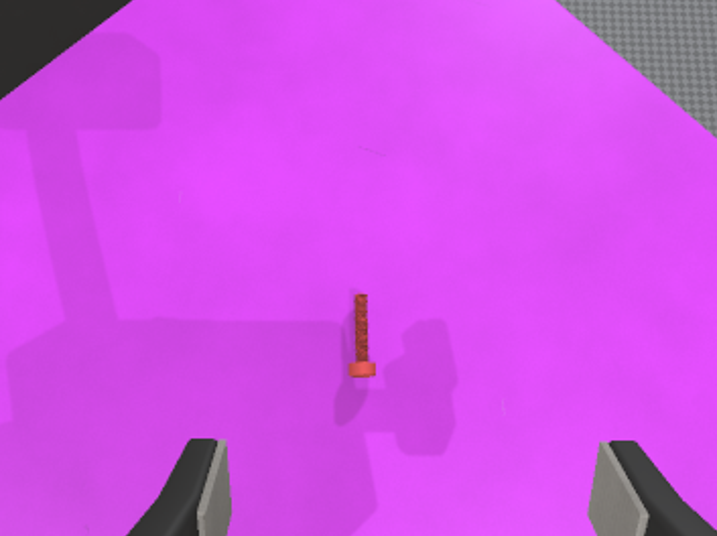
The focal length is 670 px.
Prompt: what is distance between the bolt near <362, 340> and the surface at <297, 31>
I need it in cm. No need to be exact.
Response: Taking depth into account, the bolt near <362, 340> and the surface at <297, 31> are 13 centimetres apart.

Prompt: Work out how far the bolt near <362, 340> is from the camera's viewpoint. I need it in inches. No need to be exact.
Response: From the viewpoint of this photo, the bolt near <362, 340> is 9 inches away.

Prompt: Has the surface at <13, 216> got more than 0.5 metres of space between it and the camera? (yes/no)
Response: no

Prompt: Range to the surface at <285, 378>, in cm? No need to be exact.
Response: The surface at <285, 378> lies at roughly 24 centimetres from the camera.

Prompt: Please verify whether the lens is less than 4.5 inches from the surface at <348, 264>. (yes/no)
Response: no

